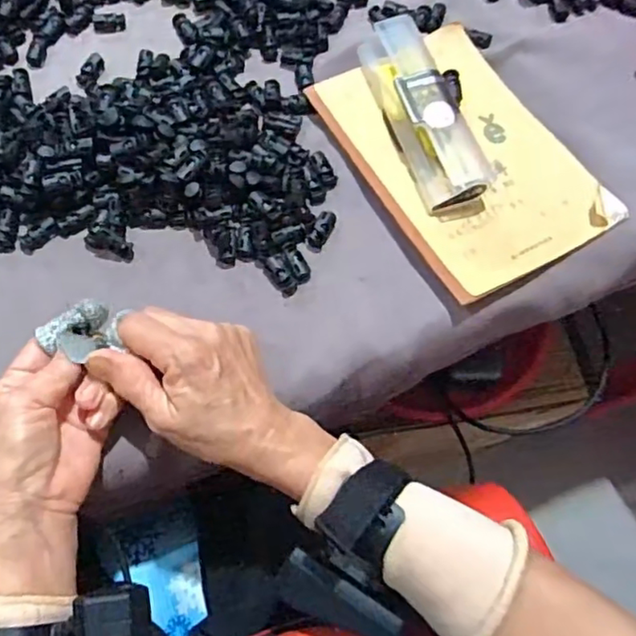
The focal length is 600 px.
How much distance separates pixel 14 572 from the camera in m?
0.290

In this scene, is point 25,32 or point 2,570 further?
point 25,32

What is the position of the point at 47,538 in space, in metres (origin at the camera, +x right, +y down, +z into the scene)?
(-0.142, 0.115, 0.305)

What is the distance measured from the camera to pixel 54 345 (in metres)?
0.351

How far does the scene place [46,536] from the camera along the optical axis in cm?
30.5

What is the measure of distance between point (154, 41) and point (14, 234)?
0.680ft

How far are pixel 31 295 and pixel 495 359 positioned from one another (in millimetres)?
429

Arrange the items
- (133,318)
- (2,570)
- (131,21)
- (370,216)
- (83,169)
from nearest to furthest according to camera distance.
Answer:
(2,570) → (133,318) → (83,169) → (370,216) → (131,21)

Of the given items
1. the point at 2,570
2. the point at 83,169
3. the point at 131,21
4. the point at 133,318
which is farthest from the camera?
the point at 131,21

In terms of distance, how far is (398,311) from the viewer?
42.3 centimetres

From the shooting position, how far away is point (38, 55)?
18.42 inches

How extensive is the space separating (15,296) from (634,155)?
0.472m

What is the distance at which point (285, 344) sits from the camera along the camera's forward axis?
0.413 meters

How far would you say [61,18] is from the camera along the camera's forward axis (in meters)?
0.480

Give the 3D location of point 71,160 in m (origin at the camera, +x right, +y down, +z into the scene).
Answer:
(-0.175, -0.112, 0.405)

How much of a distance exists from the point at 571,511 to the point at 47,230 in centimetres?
94.2

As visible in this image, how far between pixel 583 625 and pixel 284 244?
27.3 cm

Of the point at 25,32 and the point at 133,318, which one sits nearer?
the point at 133,318

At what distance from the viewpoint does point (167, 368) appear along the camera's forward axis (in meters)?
0.334

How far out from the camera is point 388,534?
0.323 m

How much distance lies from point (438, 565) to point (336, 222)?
0.239m

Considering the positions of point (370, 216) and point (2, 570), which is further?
point (370, 216)

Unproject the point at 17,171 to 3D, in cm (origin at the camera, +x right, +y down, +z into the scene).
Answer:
(-21.3, -10.4, 40.0)
